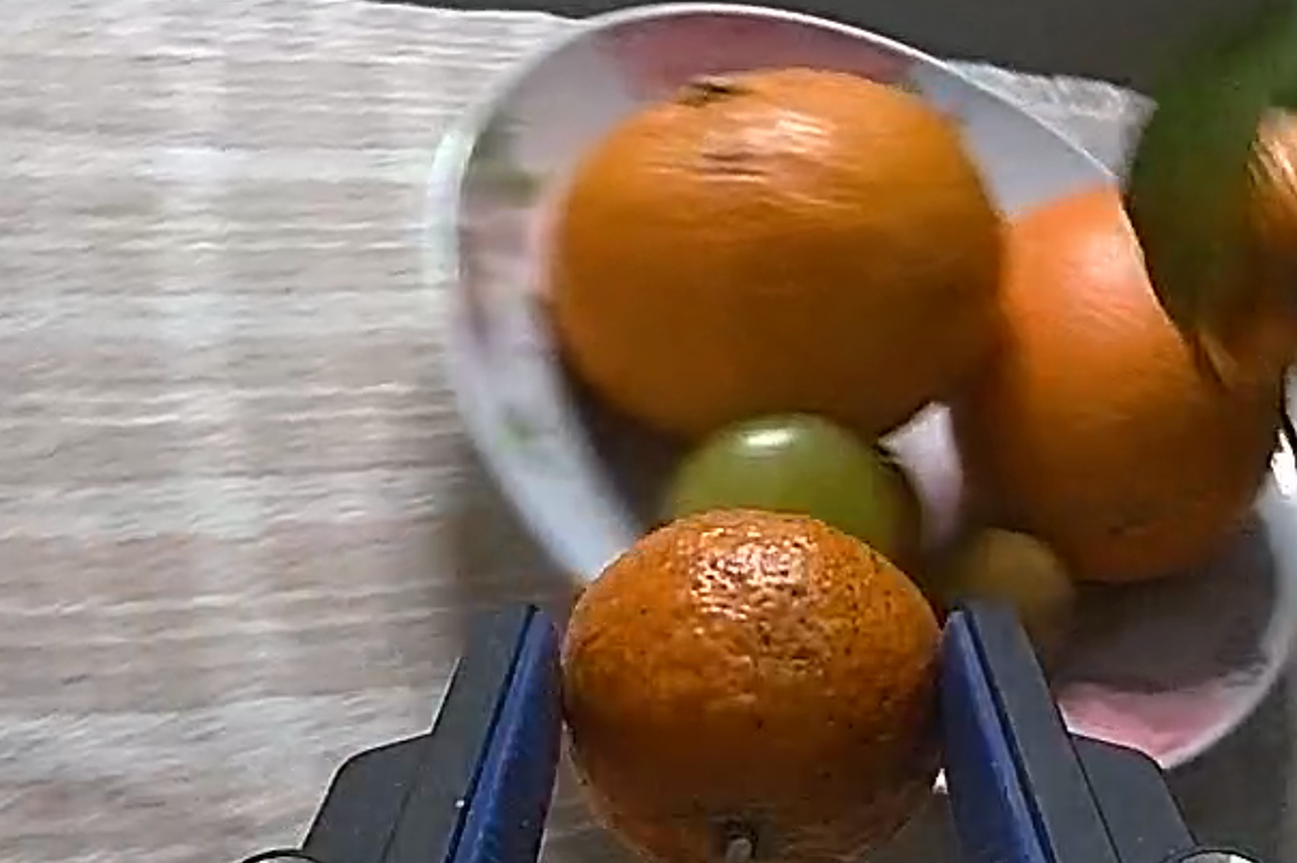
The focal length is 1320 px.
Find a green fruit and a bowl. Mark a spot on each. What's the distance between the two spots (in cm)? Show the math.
Green fruit: at (793, 464), depth ~ 18.0 cm
Bowl: at (1162, 668), depth ~ 21.4 cm
Difference in the image plane ~ 7.7 cm
Depth difference = 21.4 - 18.0 = 3.4 cm
Distance = sqrt(difference in the image plane**2 + depth difference**2) = sqrt(7.7**2 + 3.4**2) = 8.4 cm
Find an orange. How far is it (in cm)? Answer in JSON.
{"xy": [746, 668], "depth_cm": 11.2}
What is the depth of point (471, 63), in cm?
29.1
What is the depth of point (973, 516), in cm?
22.7
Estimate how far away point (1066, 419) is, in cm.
20.8
